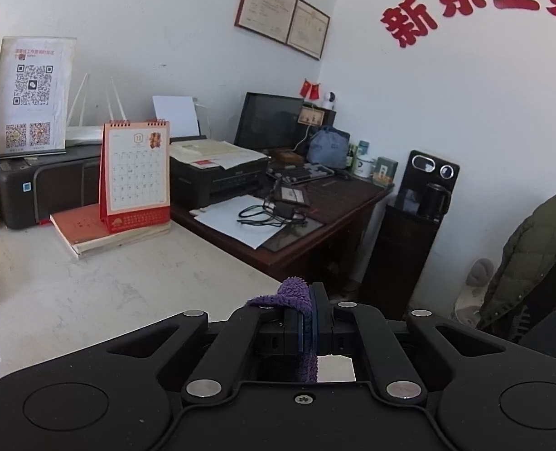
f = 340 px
How far away from the viewer does the white wall @ x=457, y=104 sit? Use a full sentence. Answer: The camera is separated from the white wall @ x=457, y=104 by 5.4 feet.
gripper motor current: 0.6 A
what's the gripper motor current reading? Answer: The gripper motor current reads 0.6 A.
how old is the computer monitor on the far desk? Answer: Can't tell the monitor's age from a photo.
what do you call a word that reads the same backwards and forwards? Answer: It's called a palindrome.
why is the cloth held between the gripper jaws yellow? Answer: It isn't yellow, the cloth at the gripper is purple.
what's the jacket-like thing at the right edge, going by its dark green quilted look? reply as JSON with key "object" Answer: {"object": "quilted jacket"}
